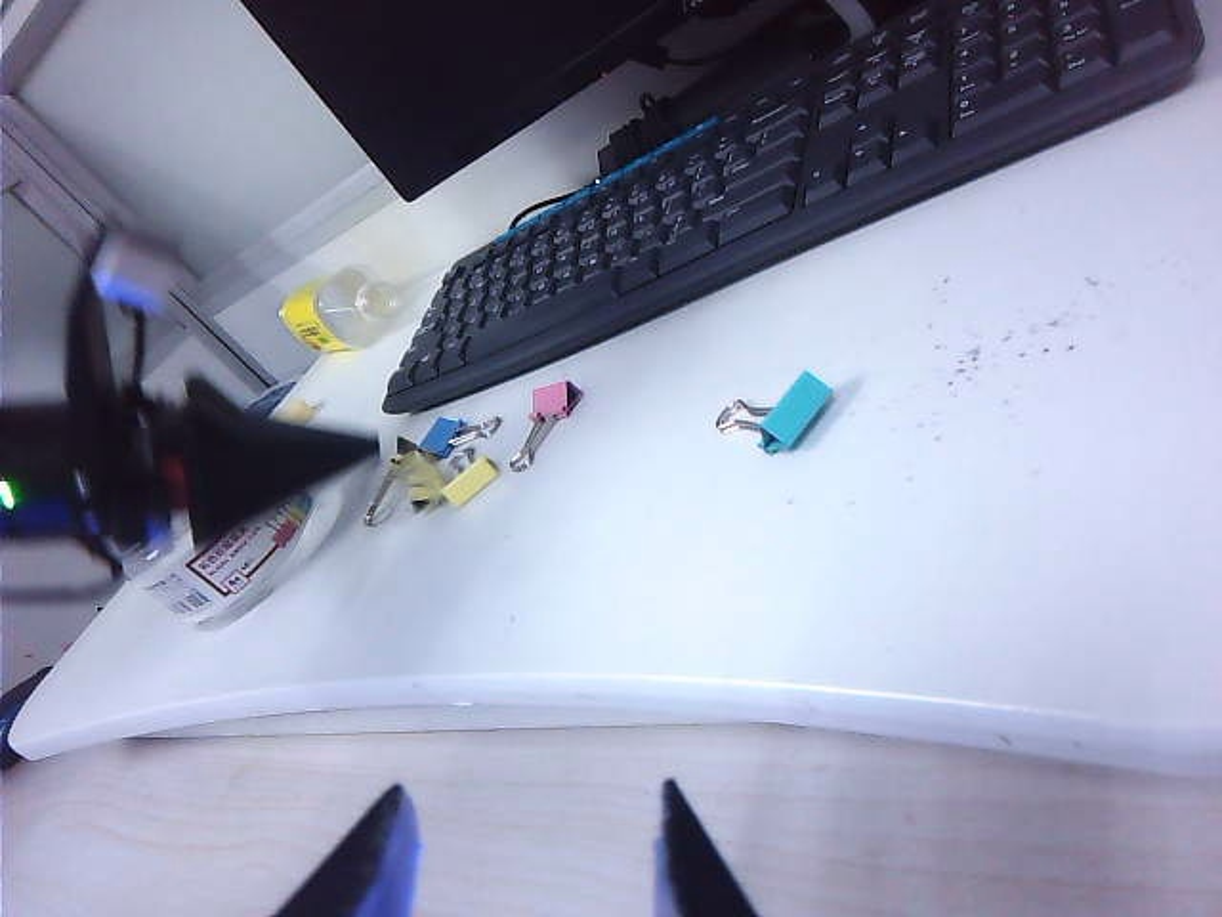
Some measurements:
In standard pixel coordinates, does the yellow clip @ (482, 472) have a smaller x-coordinate than the blue clip @ (787, 421)?
Answer:
yes
To switch this shot from landscape to portrait, suppose you rotate it a quarter turn to the left, counterclockwise. Would the yellow clip @ (482, 472) then sit above or below the blue clip @ (787, 421)?
Answer:
below
Assuming identical actual sizes, which would cover fewer pixels: the blue clip @ (787, 421) or the yellow clip @ (482, 472)?
Answer:
the yellow clip
